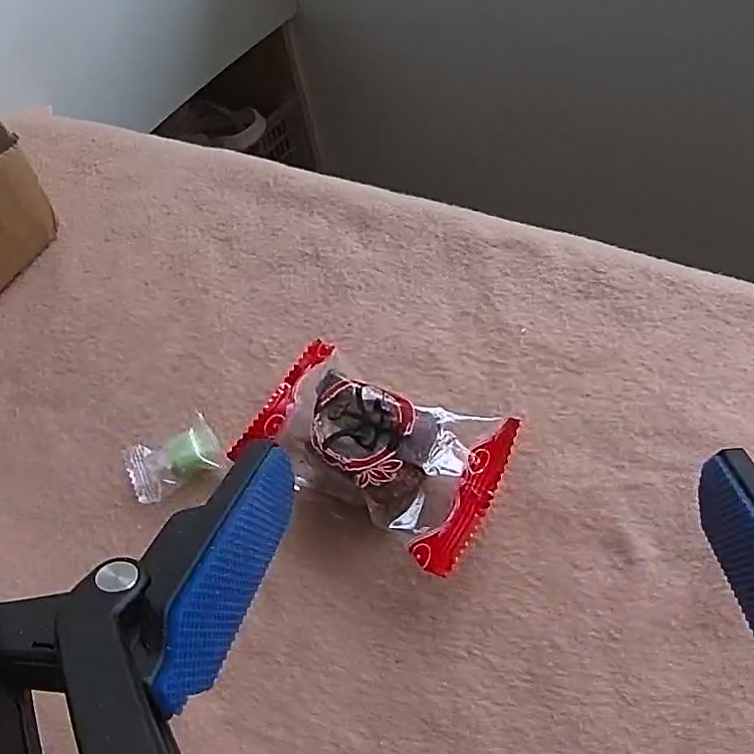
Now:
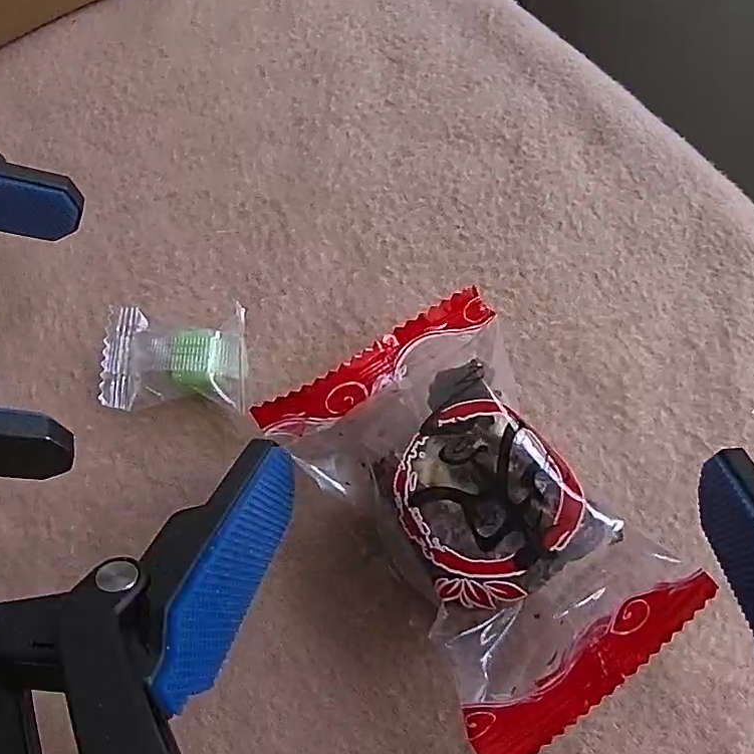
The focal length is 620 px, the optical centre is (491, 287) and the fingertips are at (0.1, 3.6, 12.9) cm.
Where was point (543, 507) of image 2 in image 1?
[390, 417]
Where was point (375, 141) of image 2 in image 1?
[233, 292]
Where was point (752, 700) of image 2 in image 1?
[610, 492]
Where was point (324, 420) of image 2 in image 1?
[269, 442]
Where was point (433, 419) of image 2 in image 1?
[318, 404]
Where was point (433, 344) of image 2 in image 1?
[308, 377]
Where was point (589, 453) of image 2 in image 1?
[429, 397]
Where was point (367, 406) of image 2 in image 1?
[287, 424]
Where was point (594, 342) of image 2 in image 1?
[406, 339]
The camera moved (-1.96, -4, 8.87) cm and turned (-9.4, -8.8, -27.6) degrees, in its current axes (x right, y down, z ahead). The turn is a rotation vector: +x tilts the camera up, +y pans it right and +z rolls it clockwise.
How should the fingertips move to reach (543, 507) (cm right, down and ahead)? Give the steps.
Same point in image 1: (390, 417)
Lens distortion: small
With the camera's turn undone = (390, 417) rotated by (9.4, 8.8, 27.6) degrees = (460, 279)
Disparity in y = 279 − 507 = -228 px
Pixels from centre = 279 − 287 = -8 px
Depth = (focal length × move down − pixels from centre × move ahead) / disparity = (620 × (-4) − (-8) × 8.87) / (-228) = (-2480 − (-70.96)) / (-228) = -2409.04 / (-228) = 10.6 cm
Right of the camera ≈ 0.9 cm
Down from the camera ≈ 4.0 cm
From the fingertips = (right, down, depth) − fingertips = (0.9, 4.0, 10.6) − (0.1, 3.6, 12.9) = (0.8, 0.4, -2.3) cm
Between the fingers? yes
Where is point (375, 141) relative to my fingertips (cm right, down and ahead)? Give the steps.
Same point in image 1: (233, 292)
Lens distortion: too large to triangulate
Depth ≈ 17.4 cm
Right of the camera ≈ -3.4 cm
Down from the camera ≈ -4.2 cm
From the fingertips = (right, down, depth) − fingertips = (-3.4, -4.2, 17.4) − (0.1, 3.6, 12.9) = (-3.5, -7.8, 4.5) cm
Between the fingers? no
